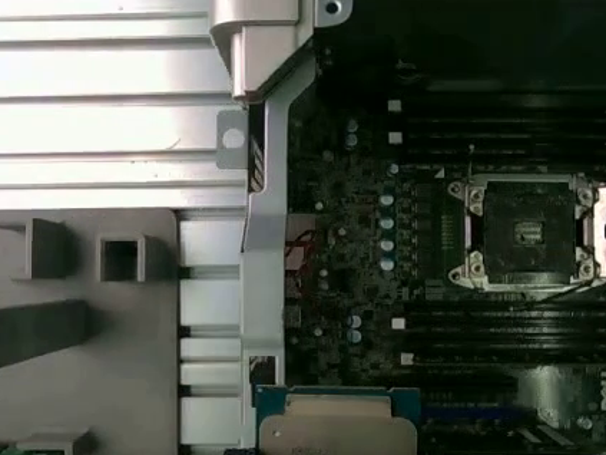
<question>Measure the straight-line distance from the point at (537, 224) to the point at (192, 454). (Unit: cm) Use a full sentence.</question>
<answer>The point at (537, 224) and the point at (192, 454) are 27.3 cm apart.</answer>
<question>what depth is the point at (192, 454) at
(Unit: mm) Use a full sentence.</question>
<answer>Relative to the camera, the point at (192, 454) sits at a depth of 378 mm.</answer>
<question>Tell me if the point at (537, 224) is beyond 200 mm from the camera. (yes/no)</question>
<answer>Yes.</answer>
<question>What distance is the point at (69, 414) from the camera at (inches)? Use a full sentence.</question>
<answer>The camera is separated from the point at (69, 414) by 14.7 in.</answer>
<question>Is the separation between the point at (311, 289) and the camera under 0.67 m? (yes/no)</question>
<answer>Yes.</answer>
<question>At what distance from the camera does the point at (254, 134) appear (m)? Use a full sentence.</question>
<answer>The camera is separated from the point at (254, 134) by 0.236 m.</answer>
